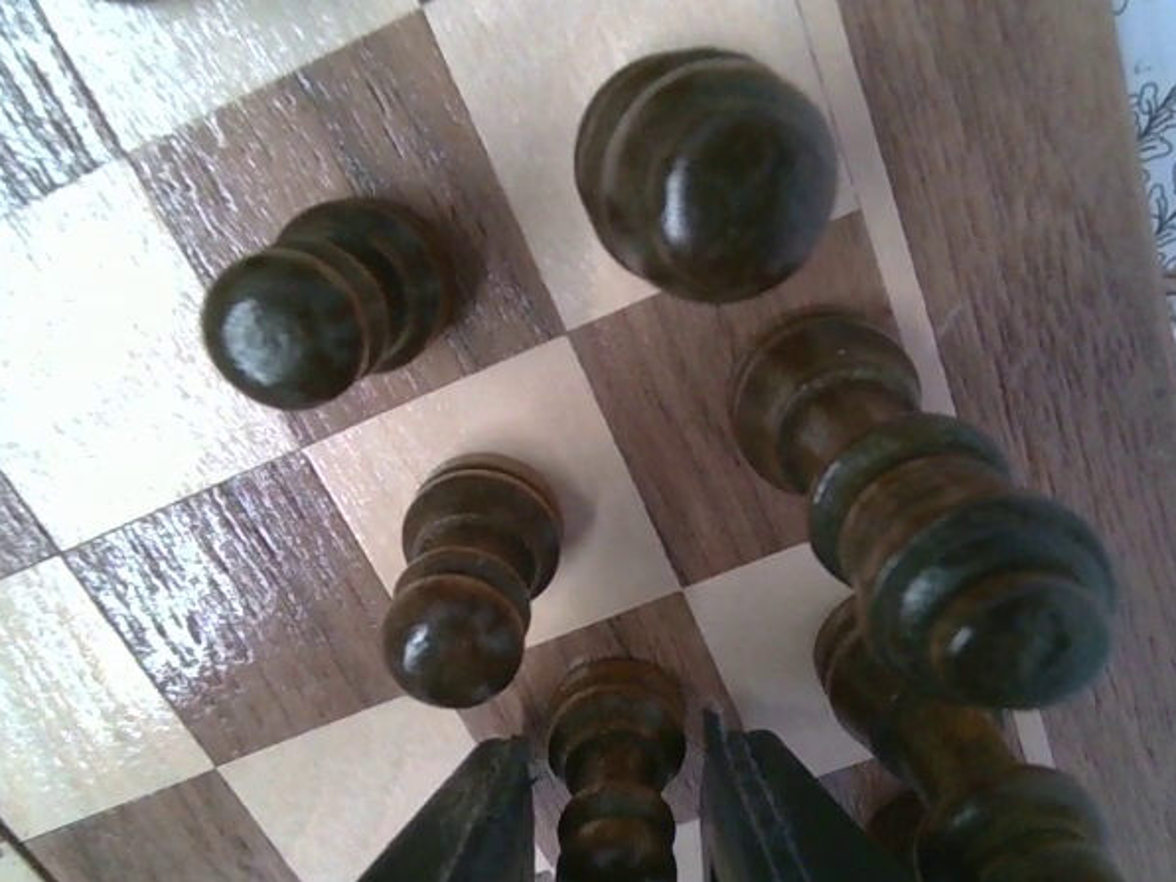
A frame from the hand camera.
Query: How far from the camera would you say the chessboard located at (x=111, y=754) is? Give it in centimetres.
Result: About 10.0 cm
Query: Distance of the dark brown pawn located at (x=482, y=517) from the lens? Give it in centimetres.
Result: About 7.8 cm
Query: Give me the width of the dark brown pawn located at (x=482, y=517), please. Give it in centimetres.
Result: About 1.1 cm
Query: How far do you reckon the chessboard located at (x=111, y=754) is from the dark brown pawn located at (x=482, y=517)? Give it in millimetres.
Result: About 60 mm
